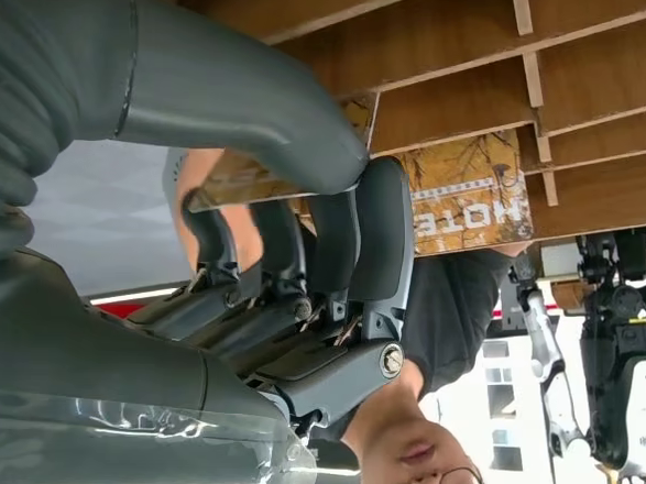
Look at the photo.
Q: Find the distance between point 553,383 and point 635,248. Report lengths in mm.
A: 524 mm
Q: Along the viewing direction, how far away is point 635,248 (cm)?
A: 144.6 cm
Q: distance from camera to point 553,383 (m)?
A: 1.343 m
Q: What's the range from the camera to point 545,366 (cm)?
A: 136.0 cm
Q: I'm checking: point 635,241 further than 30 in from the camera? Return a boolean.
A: true
